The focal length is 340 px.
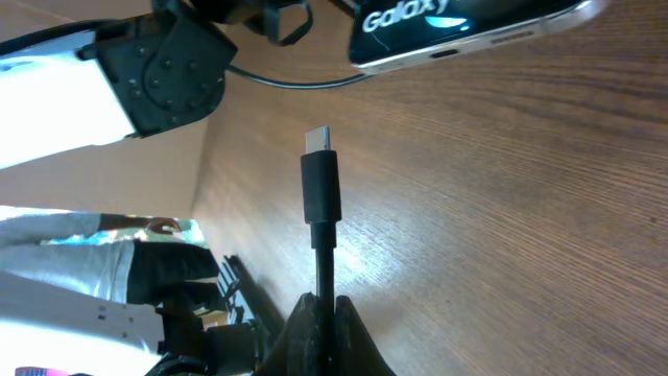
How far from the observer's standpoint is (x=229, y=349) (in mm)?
413

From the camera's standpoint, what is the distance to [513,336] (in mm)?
216

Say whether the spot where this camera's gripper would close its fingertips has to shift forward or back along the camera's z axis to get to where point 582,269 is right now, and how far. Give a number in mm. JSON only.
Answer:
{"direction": "forward", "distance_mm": 94}

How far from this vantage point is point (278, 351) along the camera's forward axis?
6.2 cm

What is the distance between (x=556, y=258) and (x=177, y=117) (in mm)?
248

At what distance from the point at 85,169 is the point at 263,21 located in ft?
2.587

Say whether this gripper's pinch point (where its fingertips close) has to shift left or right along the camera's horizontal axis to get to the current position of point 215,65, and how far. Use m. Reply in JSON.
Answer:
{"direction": "left", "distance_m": 0.070}

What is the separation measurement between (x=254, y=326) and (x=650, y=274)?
1.369ft

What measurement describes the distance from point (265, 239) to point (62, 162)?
576 mm

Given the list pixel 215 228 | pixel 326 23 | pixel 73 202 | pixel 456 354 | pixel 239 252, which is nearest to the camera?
pixel 456 354

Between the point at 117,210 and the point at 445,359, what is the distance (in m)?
0.864

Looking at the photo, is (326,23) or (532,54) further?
(326,23)

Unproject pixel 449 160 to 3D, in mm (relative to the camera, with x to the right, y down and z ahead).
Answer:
(94, -21, 269)

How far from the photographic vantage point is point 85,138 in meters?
0.205

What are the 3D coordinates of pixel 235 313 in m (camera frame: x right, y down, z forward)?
(-0.148, 0.196, 0.523)

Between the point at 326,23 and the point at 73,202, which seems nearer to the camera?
the point at 326,23

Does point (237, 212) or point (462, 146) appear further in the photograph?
point (237, 212)

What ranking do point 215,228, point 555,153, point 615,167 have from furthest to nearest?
1. point 215,228
2. point 555,153
3. point 615,167

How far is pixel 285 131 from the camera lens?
0.506 meters

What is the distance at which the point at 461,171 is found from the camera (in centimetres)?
25.8

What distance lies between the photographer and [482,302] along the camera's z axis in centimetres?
23.4

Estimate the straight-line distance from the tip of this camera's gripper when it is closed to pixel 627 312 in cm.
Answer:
17.3

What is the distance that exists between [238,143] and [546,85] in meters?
0.552

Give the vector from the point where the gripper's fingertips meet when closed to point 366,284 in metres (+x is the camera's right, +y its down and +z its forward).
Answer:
(0.035, 0.060, 0.236)

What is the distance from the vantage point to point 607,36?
7.52 inches

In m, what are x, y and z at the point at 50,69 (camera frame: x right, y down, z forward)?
(-0.151, -0.063, 0.180)

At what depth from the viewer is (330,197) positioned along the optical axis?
9.5cm
